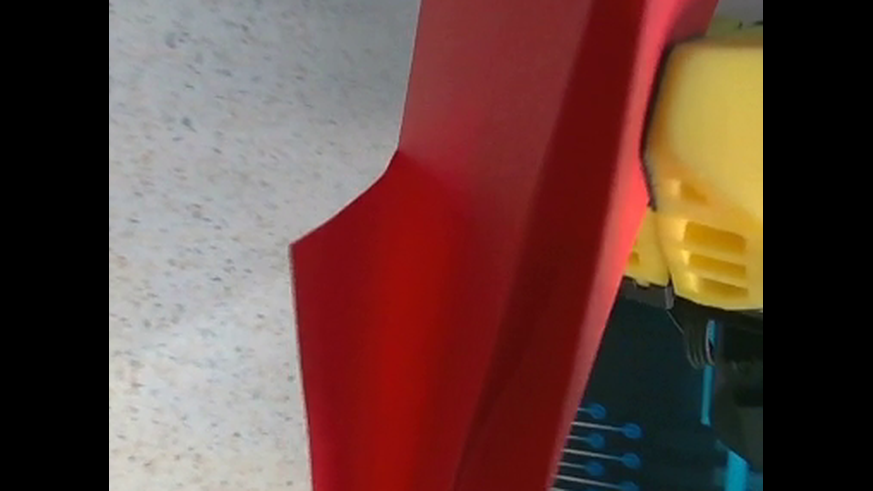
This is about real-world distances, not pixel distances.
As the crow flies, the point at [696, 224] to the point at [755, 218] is 1.4cm.
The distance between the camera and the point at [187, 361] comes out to 27.9cm.
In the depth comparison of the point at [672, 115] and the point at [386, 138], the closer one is the point at [672, 115].
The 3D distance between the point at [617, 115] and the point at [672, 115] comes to 1.4cm.
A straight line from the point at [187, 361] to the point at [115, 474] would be 5.3cm long.
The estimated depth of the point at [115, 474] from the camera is 24.6cm.
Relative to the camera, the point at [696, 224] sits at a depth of 11.2cm.
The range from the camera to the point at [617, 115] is 8.4cm.
